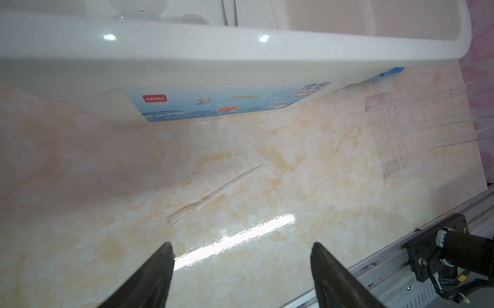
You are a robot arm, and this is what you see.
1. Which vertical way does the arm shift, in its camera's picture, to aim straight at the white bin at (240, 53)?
Nudge it up.
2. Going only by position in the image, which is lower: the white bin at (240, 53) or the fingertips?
The fingertips are lower in the image.
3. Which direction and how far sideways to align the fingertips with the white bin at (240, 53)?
Something like 0.1 cm right.
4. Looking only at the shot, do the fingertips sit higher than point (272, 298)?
Yes.
